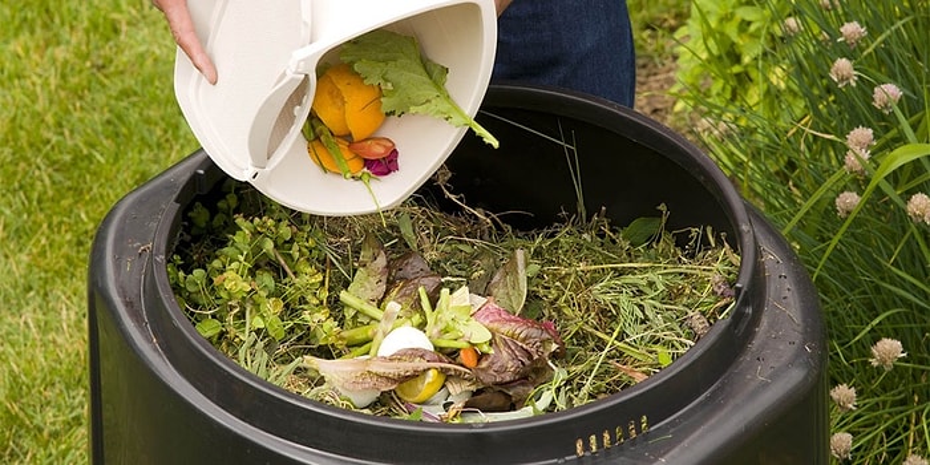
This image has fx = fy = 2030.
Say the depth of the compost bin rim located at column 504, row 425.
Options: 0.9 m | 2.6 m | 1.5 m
1.5 m

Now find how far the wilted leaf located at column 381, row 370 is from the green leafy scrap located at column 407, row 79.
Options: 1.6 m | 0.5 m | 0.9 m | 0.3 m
0.3 m

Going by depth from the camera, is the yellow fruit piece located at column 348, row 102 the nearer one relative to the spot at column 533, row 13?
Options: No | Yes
Yes

